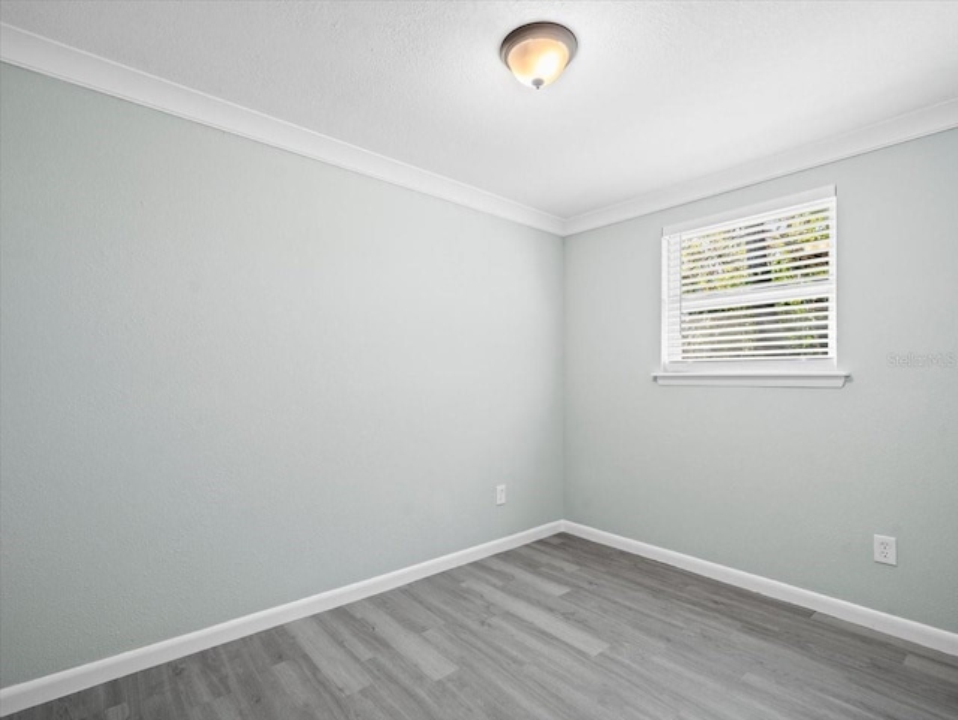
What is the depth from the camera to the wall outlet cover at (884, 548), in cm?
235.2
